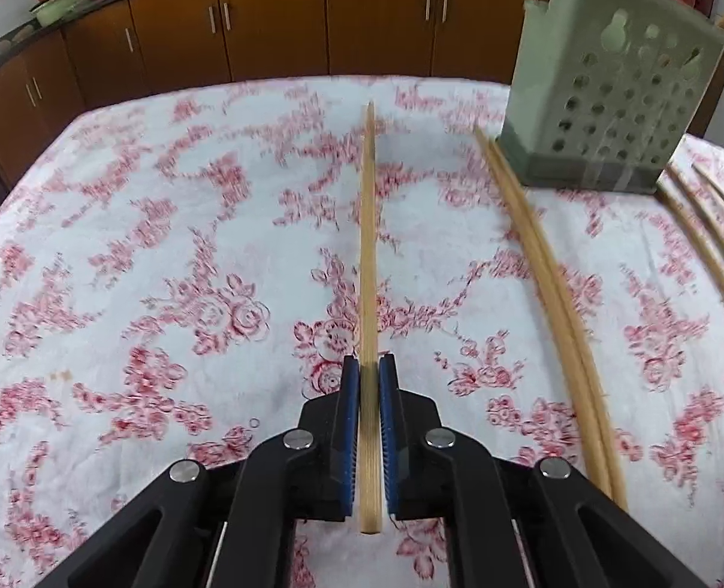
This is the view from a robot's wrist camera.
The photo places the pale green perforated utensil holder at (610,88) at a depth of 144 mm.
Out of point (440,18) and the long wooden chopstick at (368,244), closest to the camera is the long wooden chopstick at (368,244).
The depth of point (519,558) is 44 mm.
The camera sees the floral tablecloth at (130,304) at a depth of 152 mm.
